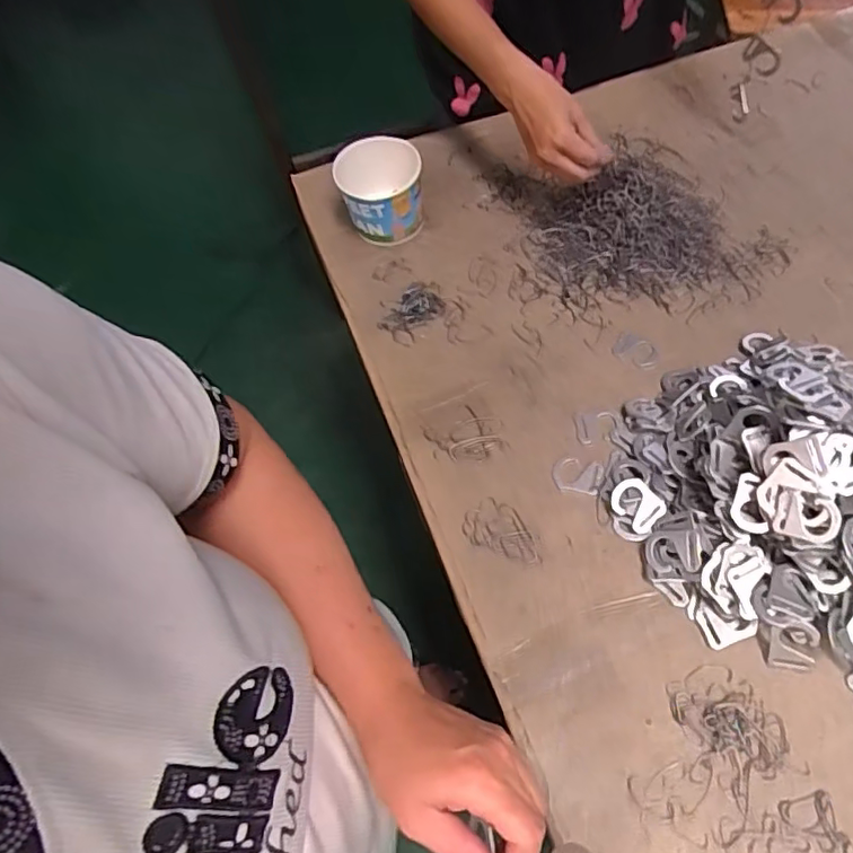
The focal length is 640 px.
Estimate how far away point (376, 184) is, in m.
0.67
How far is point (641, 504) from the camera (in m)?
0.55
